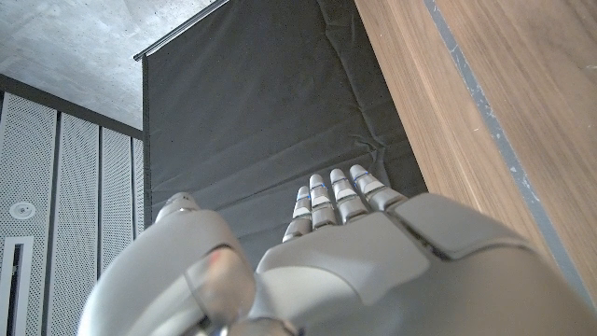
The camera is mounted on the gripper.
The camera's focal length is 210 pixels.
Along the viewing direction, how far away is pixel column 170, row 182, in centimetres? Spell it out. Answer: seventy-two centimetres
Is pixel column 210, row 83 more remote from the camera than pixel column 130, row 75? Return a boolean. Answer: false
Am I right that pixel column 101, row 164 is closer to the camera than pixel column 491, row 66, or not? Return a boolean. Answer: false
